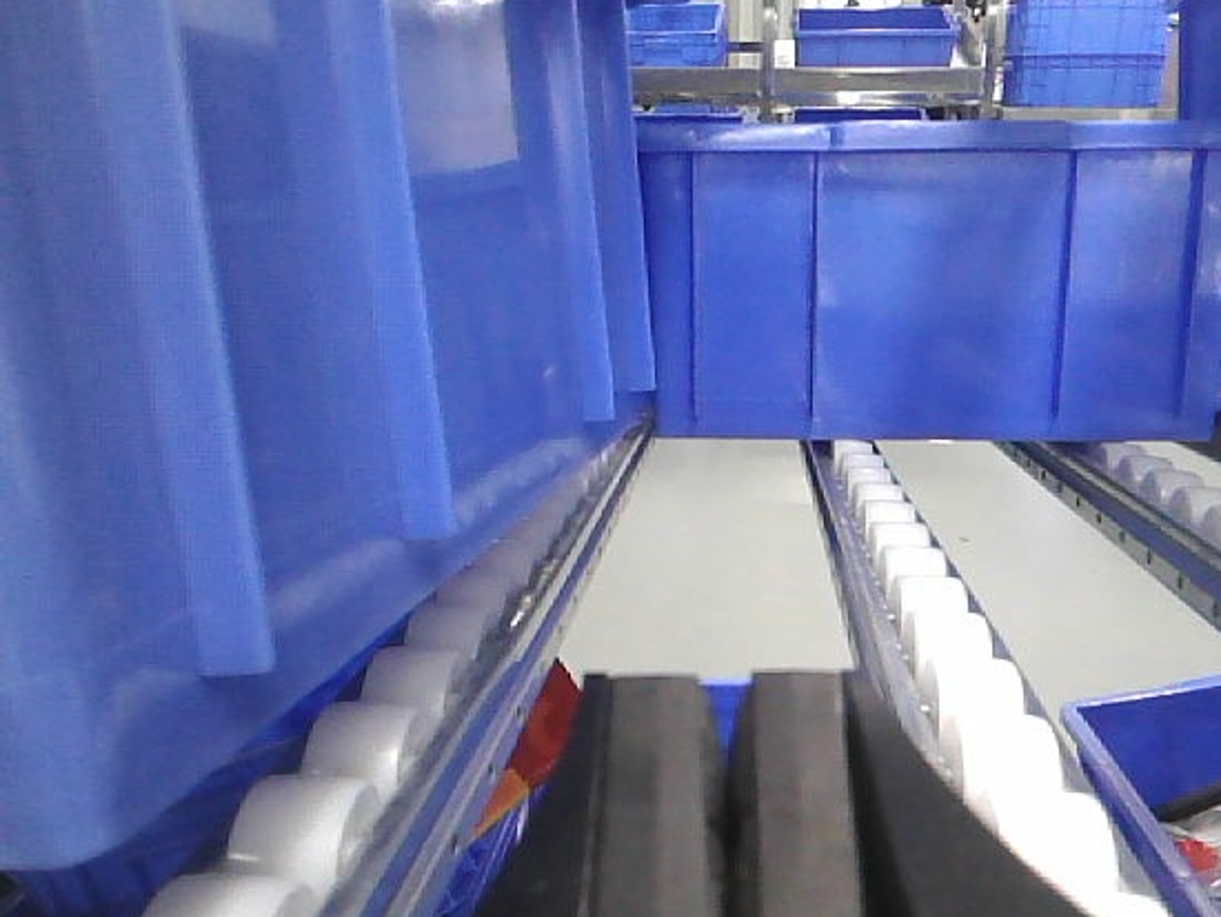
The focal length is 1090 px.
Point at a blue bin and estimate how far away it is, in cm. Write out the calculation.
Location: (891, 305)
Edge pixels: (960, 123), (960, 436)
Size in the image = 436 - 123 = 313 px
Physical size ~ 17.2 cm
Depth = focal length * physical size / size in the image = 1090 * 17.2 / 313 = 59.9 cm
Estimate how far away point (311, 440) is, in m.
0.223
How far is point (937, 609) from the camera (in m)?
0.384
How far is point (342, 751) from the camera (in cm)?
27.7
